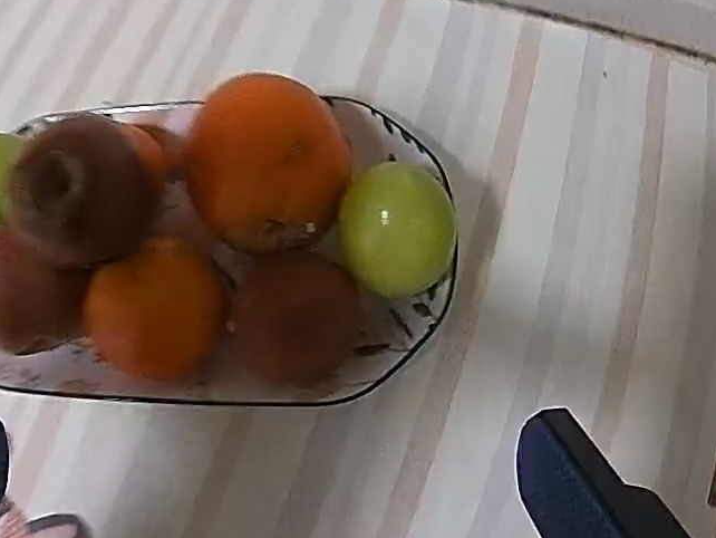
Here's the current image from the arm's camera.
Any idea how wide the top apple is? (in centimetres) -> 6.4 centimetres
distance from camera to the top apple? (in centimetres) -> 26.5 centimetres
